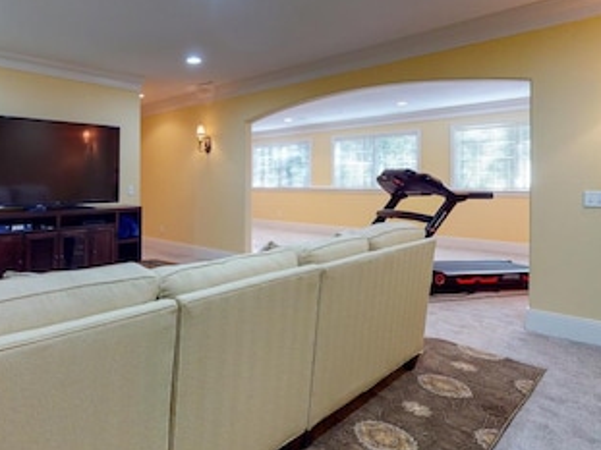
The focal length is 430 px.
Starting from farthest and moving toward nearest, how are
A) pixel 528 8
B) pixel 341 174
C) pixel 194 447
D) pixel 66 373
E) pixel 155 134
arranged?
pixel 341 174 > pixel 155 134 > pixel 528 8 > pixel 194 447 > pixel 66 373

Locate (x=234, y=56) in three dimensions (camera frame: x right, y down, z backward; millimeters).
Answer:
(-711, -1763, -4293)

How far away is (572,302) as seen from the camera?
3939 mm

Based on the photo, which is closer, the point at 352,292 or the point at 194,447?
the point at 194,447

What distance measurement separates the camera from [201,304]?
1.33 meters

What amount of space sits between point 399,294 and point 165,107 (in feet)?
16.1

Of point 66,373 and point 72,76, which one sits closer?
point 66,373

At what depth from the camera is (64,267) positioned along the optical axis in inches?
152

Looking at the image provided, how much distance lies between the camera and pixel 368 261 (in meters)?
2.22

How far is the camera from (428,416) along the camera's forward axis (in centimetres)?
244

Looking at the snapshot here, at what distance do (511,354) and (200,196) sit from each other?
3882 mm

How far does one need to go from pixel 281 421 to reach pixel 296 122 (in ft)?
24.6

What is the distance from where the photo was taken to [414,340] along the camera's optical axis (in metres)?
2.92

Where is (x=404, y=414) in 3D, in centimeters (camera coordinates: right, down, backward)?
(44, 91, -242)

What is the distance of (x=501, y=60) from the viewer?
13.0ft

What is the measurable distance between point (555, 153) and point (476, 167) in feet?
14.1

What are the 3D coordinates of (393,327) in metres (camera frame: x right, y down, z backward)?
(0.43, 0.53, -2.61)

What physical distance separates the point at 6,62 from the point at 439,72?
413cm

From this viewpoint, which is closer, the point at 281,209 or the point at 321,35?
the point at 321,35

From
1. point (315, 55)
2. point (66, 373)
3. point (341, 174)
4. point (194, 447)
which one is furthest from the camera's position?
point (341, 174)

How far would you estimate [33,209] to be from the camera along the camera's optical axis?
3.74m

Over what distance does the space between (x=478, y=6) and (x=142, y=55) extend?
2862 millimetres

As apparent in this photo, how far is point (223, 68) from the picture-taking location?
470cm
